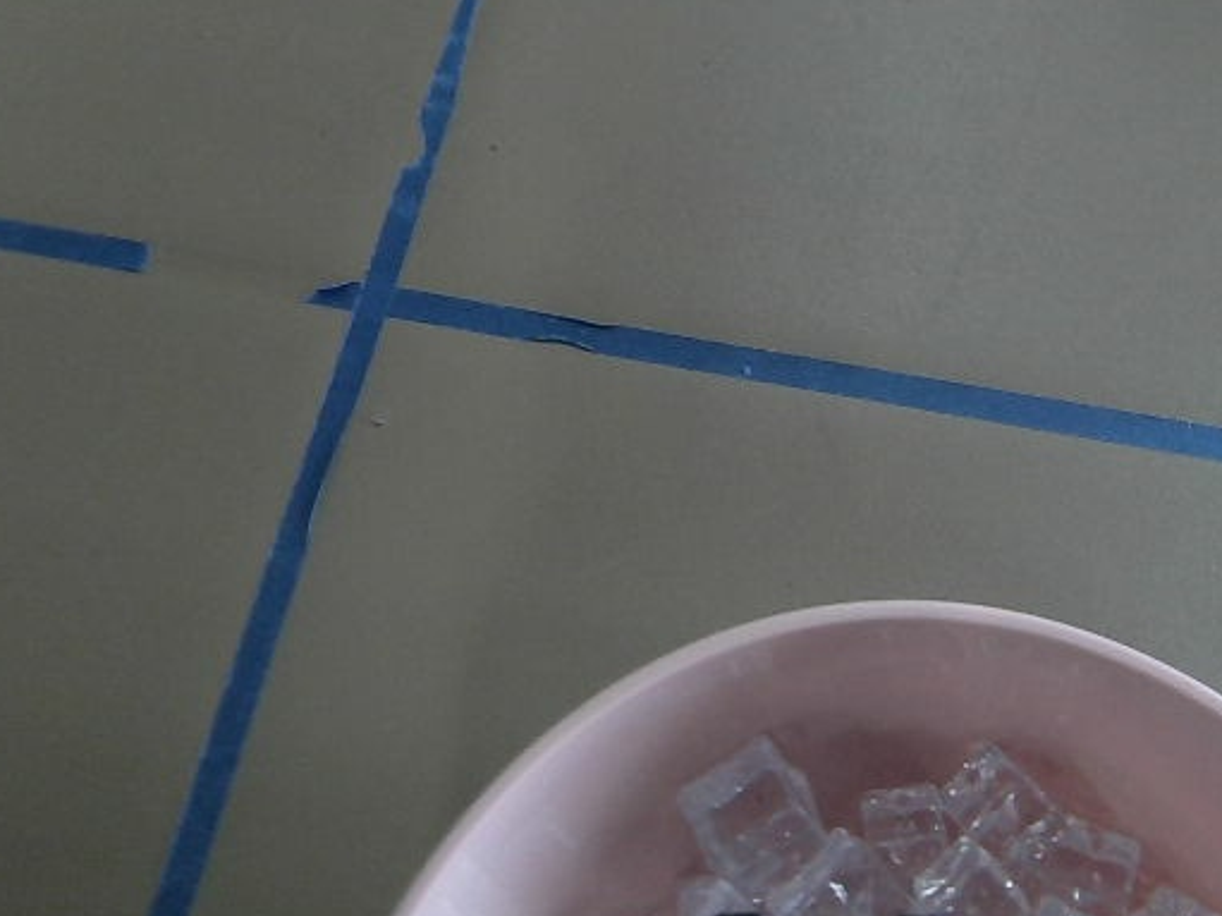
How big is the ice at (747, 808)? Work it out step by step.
Real size ≈ 2.8 cm
Edge pixels: (720, 766), (791, 874)
Apparent size = √((791 − 720)² + (874 − 766)²) = 129 px
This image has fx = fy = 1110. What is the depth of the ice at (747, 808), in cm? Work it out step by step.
Distance = focal length × real size / apparent size = 1110 × 2.8 / 129 = 24.1 cm
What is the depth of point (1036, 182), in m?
0.349
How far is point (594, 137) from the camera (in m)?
0.354
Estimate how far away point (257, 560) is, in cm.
30.5
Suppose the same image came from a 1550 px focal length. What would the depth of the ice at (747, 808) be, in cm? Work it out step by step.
Distance = focal length × real size / apparent size = 1550 × 2.8 / 129 = 33.6 cm
